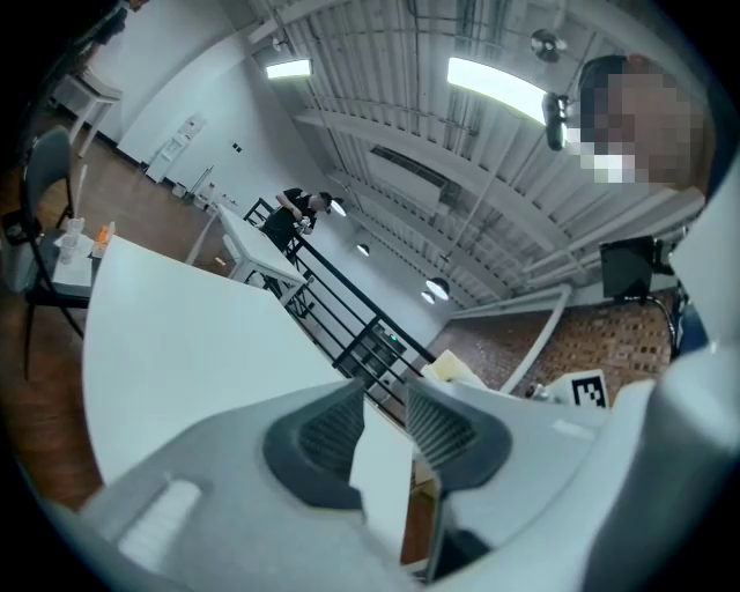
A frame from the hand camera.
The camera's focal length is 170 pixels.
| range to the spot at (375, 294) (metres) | 4.59 |
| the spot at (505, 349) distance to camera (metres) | 1.98 |
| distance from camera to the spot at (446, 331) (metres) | 4.29 |
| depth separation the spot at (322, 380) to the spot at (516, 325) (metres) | 1.73 |
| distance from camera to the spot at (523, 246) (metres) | 1.83 |
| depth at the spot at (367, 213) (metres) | 4.67 |
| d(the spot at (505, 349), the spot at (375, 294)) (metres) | 3.23 |
